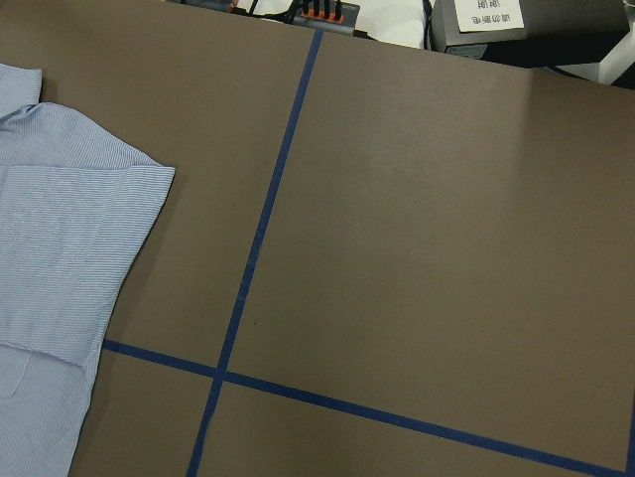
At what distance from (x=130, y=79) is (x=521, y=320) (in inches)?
19.83

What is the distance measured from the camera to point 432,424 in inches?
17.32

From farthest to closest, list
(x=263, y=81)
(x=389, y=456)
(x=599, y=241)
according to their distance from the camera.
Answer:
(x=263, y=81), (x=599, y=241), (x=389, y=456)

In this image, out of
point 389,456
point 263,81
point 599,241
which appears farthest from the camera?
point 263,81

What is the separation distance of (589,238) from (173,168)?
44.7 cm

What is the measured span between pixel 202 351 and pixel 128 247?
0.445 feet

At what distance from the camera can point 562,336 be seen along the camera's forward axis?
45.3cm

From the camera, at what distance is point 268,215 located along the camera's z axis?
492mm

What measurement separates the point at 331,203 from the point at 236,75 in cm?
18.9

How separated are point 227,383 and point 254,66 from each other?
351 mm

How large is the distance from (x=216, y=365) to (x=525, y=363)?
0.305 m

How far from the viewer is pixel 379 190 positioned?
492 mm

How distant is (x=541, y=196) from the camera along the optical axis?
0.484 meters

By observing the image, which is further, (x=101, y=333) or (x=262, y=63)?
(x=262, y=63)

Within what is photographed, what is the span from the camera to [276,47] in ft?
1.754

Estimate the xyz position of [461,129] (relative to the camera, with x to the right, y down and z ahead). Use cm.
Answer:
(15.7, -11.8, 50.3)

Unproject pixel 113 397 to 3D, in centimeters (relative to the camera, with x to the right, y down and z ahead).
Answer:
(-20.4, 15.9, 45.7)

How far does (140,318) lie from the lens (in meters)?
0.473

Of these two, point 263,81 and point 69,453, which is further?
point 263,81

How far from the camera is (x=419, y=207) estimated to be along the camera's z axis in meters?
0.487

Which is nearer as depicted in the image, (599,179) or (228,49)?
(599,179)

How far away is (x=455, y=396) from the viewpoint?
0.445 m

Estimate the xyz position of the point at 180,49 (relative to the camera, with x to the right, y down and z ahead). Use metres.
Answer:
(-0.163, -0.221, 0.539)
